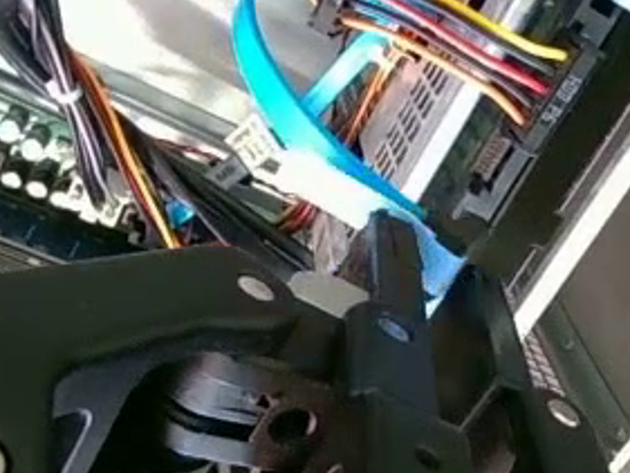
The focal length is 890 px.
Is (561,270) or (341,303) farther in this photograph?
(561,270)

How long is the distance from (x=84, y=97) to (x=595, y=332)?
0.579ft

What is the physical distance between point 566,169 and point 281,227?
11.7 cm

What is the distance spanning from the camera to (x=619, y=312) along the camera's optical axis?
28.1cm

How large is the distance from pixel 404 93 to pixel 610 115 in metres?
0.065

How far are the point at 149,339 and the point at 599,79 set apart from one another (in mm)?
130

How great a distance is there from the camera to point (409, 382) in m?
0.110

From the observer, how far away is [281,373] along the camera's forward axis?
0.111 meters

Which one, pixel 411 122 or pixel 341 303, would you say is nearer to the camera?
pixel 341 303

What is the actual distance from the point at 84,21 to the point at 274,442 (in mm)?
250

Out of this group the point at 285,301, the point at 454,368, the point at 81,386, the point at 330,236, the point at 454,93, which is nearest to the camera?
the point at 81,386

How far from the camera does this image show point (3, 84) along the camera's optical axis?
325mm

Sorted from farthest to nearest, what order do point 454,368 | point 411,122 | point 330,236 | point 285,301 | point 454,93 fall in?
point 330,236, point 411,122, point 454,93, point 454,368, point 285,301

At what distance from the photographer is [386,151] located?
9.29 inches

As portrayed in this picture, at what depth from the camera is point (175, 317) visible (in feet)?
0.328

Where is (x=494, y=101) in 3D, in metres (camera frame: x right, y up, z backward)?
(0.040, 0.029, -0.200)

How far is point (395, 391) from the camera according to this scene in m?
0.107

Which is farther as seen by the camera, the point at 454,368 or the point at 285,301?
the point at 454,368

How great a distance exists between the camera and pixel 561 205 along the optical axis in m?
0.200

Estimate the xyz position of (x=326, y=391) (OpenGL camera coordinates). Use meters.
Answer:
(0.001, -0.020, -0.113)

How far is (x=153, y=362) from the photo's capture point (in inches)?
3.85

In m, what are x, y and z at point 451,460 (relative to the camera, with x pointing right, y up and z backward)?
(0.015, -0.024, -0.092)

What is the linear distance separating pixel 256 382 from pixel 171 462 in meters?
0.015
